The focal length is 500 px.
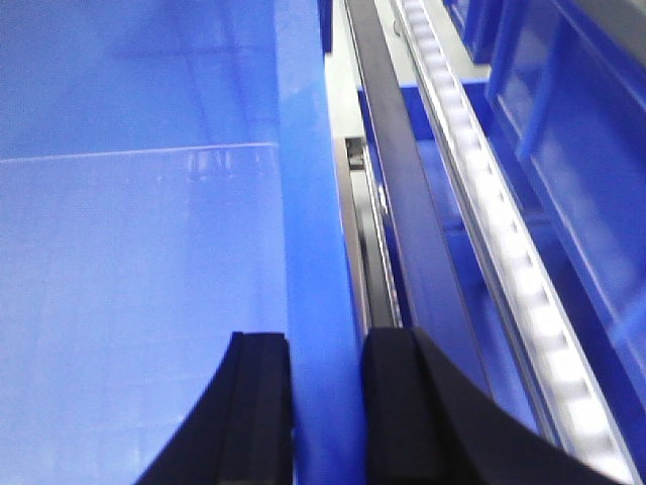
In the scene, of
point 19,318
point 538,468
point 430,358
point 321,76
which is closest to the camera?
point 538,468

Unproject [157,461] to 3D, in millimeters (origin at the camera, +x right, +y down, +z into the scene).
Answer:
(-23, 33, 72)

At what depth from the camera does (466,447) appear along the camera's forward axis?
0.227 feet

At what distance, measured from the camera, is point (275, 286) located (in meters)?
0.299

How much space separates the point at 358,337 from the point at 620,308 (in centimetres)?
26.6

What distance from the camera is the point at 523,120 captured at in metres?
0.442

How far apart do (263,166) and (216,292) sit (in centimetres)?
9.5

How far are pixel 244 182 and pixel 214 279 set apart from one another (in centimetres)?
7.1

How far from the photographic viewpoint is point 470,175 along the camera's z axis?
1.578 feet

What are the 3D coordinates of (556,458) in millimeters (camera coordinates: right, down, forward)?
(31, 30, 67)

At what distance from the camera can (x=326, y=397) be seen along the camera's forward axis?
0.352 ft

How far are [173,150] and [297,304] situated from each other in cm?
24.0

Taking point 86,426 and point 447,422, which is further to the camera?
point 86,426

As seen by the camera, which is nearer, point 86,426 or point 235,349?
point 235,349

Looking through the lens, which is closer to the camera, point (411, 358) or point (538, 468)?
point (538, 468)

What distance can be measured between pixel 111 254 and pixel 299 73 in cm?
17.2

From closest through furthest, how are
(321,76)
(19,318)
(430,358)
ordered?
(430,358)
(321,76)
(19,318)

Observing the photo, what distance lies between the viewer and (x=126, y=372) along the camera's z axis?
263 mm

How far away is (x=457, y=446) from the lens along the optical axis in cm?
7.1

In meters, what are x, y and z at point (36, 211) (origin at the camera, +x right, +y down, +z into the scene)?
(-0.178, -0.010, 0.318)

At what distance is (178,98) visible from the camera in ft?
0.968

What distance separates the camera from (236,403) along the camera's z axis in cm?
8.6

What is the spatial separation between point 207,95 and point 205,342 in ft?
0.462
